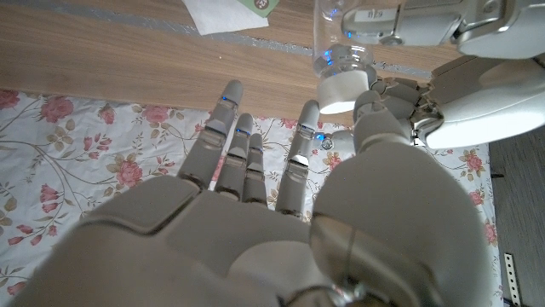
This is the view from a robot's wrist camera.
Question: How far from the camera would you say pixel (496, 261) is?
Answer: 69.6 centimetres

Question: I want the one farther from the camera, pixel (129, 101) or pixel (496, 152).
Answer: pixel (496, 152)

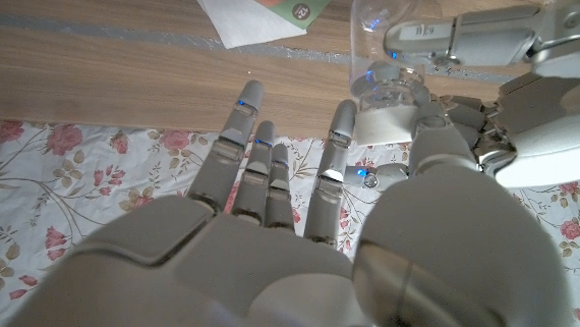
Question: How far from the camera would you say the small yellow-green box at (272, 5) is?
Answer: 14.6 centimetres

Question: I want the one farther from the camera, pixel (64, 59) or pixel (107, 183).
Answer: pixel (107, 183)

